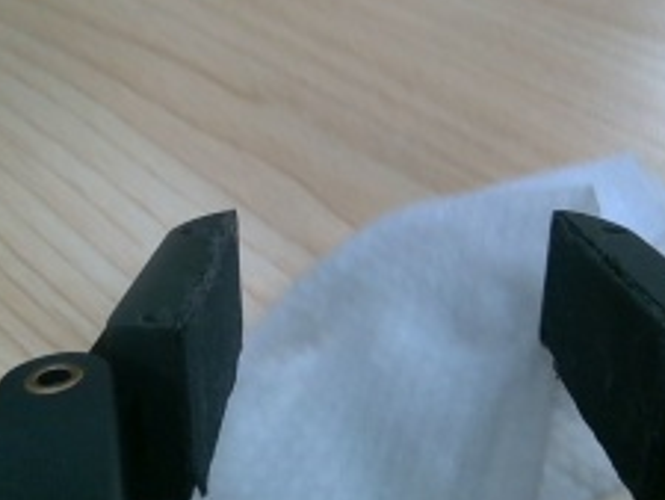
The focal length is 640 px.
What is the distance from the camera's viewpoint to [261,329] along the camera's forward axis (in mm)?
124

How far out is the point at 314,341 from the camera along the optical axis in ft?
0.397

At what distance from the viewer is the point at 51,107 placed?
0.548 feet

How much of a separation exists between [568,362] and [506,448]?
0.020 metres

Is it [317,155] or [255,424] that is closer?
[255,424]

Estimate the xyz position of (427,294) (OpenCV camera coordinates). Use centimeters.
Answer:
(1.9, 0.9, 12.7)

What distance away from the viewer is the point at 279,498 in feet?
0.329

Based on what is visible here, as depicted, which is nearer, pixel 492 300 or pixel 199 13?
pixel 492 300

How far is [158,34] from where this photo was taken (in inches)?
7.18

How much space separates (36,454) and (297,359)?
0.215 ft

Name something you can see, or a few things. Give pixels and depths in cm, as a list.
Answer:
- white tissue (412, 386): 11.2 cm

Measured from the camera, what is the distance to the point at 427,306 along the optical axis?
0.409 ft

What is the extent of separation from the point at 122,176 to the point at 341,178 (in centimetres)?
5.3

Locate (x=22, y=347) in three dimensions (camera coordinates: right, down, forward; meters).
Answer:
(-0.064, 0.020, 0.134)

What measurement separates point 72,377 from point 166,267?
0.019 meters

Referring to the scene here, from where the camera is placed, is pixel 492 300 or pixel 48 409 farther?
pixel 492 300

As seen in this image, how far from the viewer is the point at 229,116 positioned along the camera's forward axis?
16.7 cm

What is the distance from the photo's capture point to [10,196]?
6.01 inches
